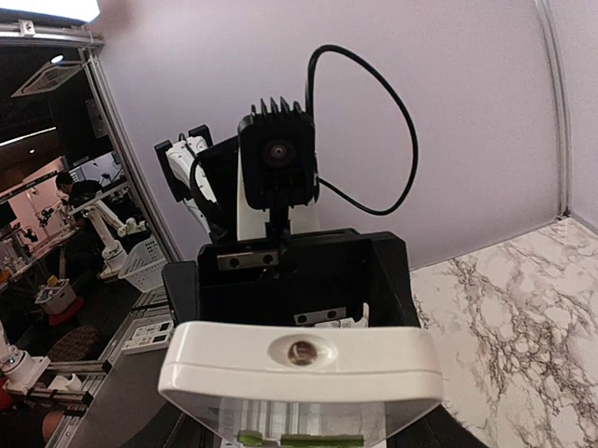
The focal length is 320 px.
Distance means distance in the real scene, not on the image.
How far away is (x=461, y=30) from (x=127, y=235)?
1.301 meters

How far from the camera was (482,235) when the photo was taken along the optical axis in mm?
704

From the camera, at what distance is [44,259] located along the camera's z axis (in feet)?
8.595

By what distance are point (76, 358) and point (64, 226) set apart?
108.05 inches

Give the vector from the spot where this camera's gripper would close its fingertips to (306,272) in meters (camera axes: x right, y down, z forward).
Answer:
(0.007, -0.022, 0.090)

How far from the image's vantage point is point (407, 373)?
5.0 cm

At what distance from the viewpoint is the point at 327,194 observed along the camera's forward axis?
0.684 metres

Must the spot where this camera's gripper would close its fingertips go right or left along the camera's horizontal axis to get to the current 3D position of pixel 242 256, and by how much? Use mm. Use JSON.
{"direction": "left", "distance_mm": 31}

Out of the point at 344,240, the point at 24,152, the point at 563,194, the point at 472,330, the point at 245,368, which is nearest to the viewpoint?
the point at 245,368

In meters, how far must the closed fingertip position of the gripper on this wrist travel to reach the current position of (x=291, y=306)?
0.097

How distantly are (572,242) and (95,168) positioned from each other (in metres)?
4.534

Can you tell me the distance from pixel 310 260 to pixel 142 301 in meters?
0.951

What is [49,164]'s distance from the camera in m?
3.499

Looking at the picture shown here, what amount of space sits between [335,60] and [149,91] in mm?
404

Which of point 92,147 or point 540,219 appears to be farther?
point 92,147

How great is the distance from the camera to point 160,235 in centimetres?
74.0

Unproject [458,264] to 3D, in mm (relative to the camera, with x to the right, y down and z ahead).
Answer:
(361, 93, 631)

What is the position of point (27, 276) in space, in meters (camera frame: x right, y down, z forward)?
(-2.420, 0.505, 2.236)

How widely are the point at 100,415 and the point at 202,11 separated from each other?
2.875 ft

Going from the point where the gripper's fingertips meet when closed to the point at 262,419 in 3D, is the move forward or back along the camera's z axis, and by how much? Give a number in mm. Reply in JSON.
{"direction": "back", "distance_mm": 35}

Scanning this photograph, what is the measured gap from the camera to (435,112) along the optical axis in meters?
0.605

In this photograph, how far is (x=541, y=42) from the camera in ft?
1.689

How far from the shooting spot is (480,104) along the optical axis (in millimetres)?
590

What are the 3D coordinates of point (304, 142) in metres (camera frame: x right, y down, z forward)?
(0.006, -0.039, 0.157)

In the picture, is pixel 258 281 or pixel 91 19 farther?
pixel 91 19

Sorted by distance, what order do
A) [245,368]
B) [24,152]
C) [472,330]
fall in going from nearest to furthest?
[245,368]
[472,330]
[24,152]

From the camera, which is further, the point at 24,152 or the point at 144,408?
the point at 24,152
